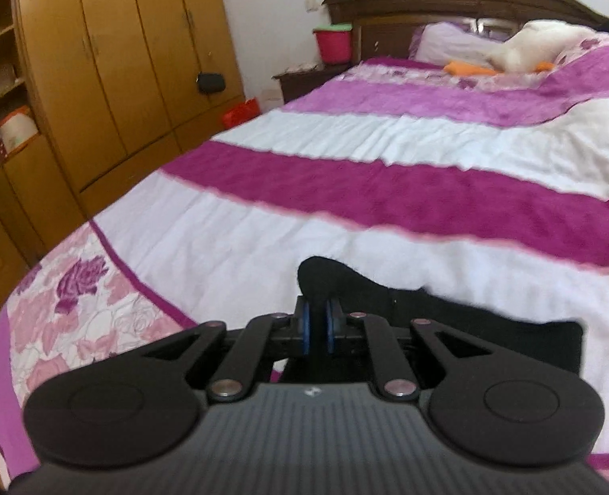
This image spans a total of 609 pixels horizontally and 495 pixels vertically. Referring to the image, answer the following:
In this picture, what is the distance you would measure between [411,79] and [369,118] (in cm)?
54.8

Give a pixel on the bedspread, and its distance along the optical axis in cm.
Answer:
[349, 151], 55.7 cm

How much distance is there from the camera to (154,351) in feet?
0.235

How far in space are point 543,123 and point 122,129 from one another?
202.9cm

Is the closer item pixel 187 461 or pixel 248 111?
pixel 187 461

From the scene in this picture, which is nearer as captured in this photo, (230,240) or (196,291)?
(196,291)

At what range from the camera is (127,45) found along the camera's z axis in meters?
1.301

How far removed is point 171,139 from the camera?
1842 mm

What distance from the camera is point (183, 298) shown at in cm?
32.6

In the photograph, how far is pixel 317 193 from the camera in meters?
0.450

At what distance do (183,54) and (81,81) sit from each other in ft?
2.648

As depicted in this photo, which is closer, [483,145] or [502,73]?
[483,145]

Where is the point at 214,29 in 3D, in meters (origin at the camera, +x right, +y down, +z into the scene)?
(-0.732, -1.704, 1.817)

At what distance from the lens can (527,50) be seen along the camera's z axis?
0.740 metres

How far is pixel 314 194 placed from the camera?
0.449 meters

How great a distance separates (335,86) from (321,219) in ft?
3.031

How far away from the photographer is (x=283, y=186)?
0.494 meters

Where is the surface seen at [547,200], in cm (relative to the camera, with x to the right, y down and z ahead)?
(34.1, -6.0, 31.1)
